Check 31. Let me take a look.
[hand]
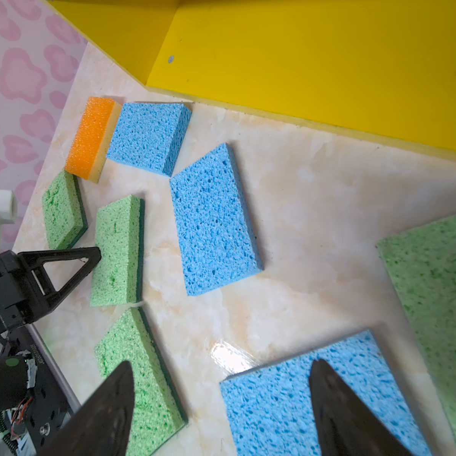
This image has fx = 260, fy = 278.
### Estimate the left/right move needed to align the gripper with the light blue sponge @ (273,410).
38 mm to the right.

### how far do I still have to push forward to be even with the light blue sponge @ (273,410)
About 43 mm.

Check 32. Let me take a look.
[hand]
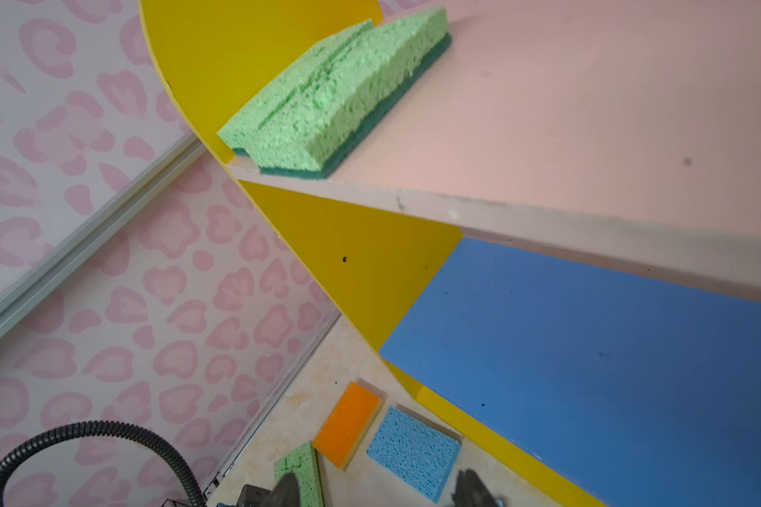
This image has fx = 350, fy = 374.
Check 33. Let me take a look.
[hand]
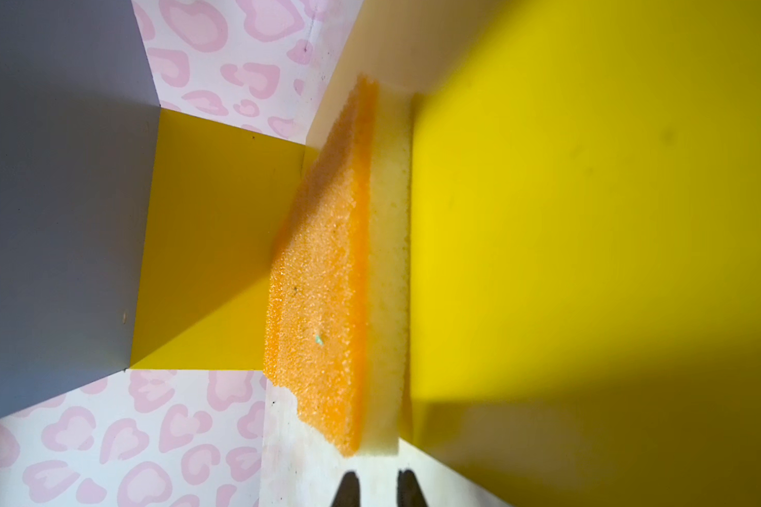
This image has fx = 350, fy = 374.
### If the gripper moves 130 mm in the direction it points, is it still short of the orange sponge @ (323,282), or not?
No.

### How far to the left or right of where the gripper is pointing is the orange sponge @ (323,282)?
19 mm to the left.

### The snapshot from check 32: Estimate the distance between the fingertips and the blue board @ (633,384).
About 294 mm.

